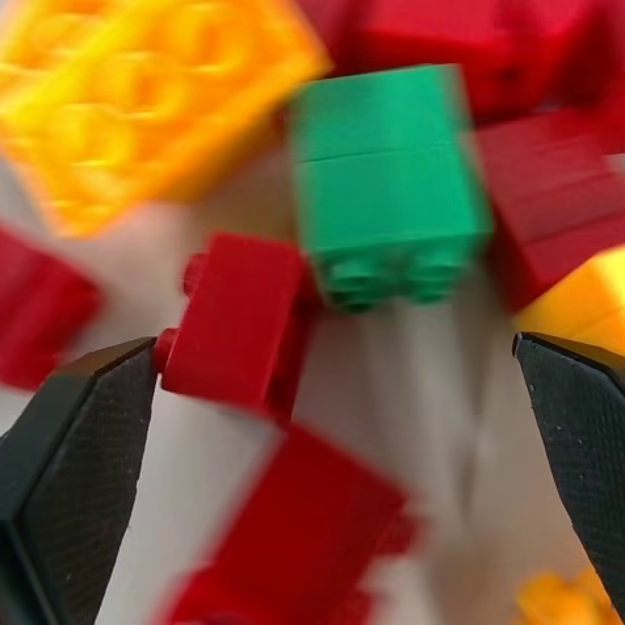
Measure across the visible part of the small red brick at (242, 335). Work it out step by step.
True span ≈ 3.1 cm
Edges: (223, 401), (271, 240)
Span in pixels = √((271 - 223)² + (401 - 240)²) = 168 px
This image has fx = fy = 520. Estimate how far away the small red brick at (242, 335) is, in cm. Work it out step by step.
Depth = focal length · true span / span in pixels = 520 · 3.1 / 168 = 9.6 cm
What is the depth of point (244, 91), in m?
0.089
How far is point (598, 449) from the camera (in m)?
0.076
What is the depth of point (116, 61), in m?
0.090
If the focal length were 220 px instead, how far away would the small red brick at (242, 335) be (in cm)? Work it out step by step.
Depth = focal length · true span / span in pixels = 220 · 3.1 / 168 = 4.1 cm
